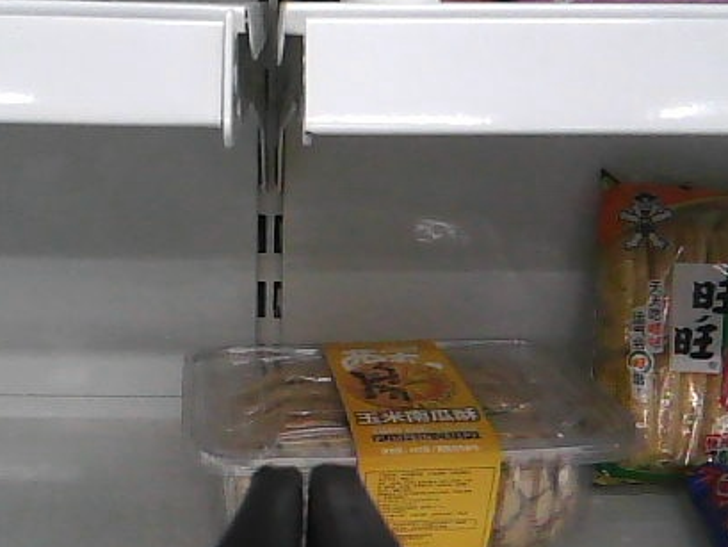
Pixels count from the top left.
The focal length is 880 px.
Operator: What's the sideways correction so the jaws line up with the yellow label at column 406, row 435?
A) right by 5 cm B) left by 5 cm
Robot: A
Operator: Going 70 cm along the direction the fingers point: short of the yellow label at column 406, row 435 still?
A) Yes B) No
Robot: B
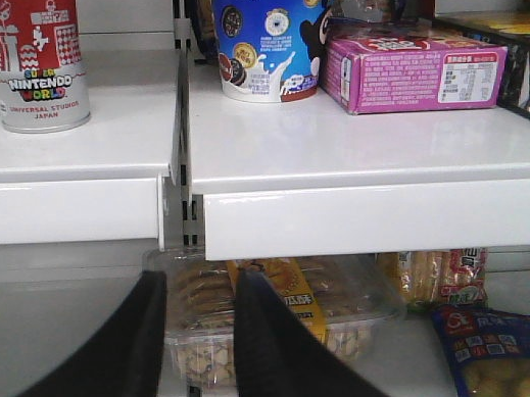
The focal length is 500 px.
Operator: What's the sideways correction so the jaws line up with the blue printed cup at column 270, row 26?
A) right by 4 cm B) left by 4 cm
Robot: A
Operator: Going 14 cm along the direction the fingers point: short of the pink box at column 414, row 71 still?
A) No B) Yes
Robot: B
